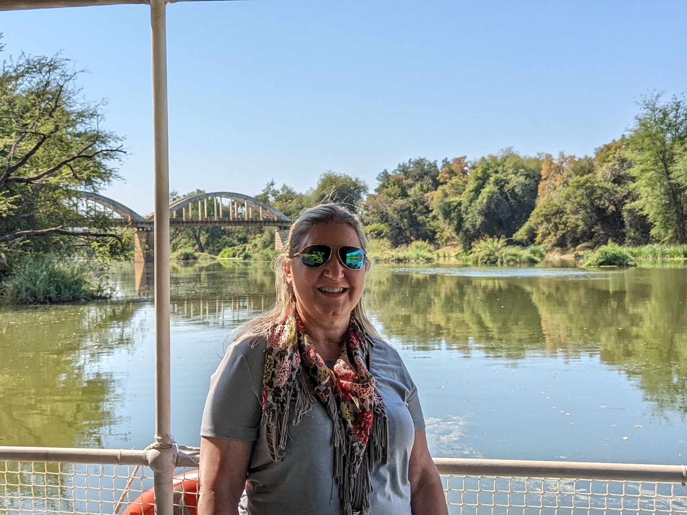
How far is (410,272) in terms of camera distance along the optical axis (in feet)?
78.8

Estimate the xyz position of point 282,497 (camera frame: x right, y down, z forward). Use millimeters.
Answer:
(-84, 329, 977)

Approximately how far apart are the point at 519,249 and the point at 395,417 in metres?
28.0

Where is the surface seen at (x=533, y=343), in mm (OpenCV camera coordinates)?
(3277, 1497, 12579)

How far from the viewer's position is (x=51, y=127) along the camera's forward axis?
16.3 m

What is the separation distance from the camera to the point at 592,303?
16.6 m

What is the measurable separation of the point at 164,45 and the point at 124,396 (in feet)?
25.2

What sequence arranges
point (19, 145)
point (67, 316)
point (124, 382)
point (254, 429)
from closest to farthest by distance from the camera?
point (254, 429) → point (124, 382) → point (67, 316) → point (19, 145)

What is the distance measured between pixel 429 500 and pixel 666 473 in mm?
482

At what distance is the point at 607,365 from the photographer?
36.7 ft

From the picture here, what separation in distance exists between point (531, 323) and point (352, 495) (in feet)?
45.9

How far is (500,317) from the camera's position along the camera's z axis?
1521 centimetres

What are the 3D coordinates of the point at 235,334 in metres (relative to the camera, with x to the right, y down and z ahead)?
(-0.17, 0.12, 1.13)

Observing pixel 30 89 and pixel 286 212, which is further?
pixel 286 212

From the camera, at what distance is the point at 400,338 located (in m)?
12.8

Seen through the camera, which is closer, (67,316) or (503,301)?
(67,316)

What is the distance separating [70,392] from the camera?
8.70m

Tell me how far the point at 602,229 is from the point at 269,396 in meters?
28.0

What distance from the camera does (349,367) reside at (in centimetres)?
105

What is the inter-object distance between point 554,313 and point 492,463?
48.0 feet

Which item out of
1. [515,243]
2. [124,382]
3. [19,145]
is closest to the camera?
[124,382]

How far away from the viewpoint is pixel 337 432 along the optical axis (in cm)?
99

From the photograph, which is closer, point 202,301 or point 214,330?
point 214,330
